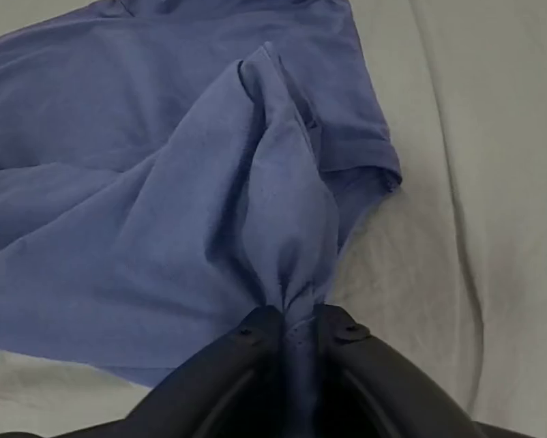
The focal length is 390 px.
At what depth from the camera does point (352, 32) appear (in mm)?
224

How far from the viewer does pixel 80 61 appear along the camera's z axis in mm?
266

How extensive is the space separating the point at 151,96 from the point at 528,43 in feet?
0.873

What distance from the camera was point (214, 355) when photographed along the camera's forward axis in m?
0.091

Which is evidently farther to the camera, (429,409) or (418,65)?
(418,65)

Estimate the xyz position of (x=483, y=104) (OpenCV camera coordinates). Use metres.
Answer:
(0.129, -0.066, 0.206)

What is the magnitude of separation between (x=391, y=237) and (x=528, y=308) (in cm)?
7.8

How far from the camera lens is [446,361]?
160 mm

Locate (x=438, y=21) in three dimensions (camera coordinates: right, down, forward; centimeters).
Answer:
(12.0, -14.1, 23.9)

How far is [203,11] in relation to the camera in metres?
0.256

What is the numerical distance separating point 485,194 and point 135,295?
0.182 meters

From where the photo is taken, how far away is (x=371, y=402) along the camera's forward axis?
7.2cm

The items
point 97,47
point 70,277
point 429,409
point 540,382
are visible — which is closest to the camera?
point 429,409

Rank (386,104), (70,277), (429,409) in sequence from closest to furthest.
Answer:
(429,409) < (70,277) < (386,104)

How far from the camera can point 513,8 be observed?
22.9 cm

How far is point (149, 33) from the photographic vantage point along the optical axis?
0.856 feet

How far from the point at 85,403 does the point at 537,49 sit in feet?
1.185

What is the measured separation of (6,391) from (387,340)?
231 mm

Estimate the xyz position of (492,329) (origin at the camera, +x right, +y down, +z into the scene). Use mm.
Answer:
(100, 55, 159)

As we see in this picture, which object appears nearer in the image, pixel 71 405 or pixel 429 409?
pixel 429 409

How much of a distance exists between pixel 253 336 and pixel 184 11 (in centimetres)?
25.4

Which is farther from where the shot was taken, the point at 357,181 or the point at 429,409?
the point at 357,181

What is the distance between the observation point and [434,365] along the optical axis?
16.0 centimetres
